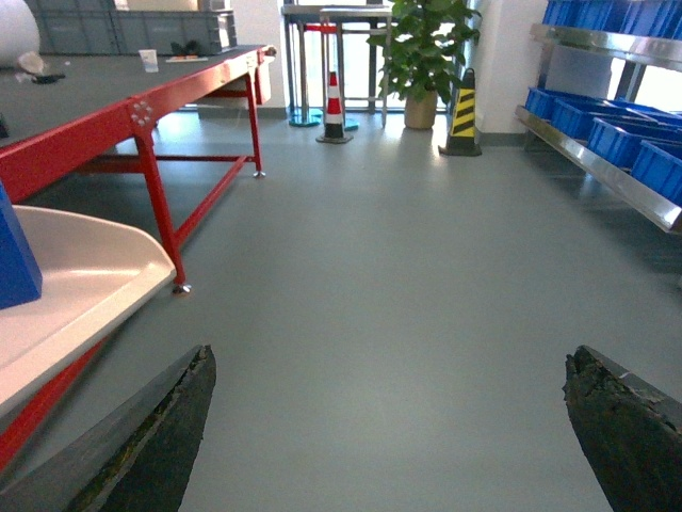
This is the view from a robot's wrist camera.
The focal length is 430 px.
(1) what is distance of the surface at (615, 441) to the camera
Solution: 0.081 metres
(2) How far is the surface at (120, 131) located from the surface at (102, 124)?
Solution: 0.090 metres
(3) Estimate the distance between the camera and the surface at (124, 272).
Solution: 0.304 metres
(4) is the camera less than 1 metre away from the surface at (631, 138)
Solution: No
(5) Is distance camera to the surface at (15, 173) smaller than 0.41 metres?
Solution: No
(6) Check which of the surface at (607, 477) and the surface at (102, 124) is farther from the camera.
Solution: The surface at (102, 124)
